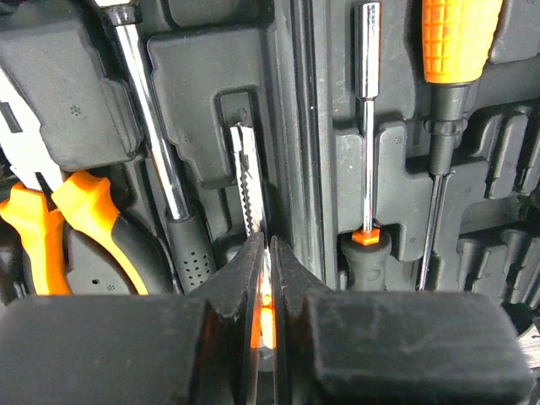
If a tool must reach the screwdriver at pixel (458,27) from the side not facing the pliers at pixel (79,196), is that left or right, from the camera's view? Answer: Right
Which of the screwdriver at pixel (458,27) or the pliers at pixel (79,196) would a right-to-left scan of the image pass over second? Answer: The pliers
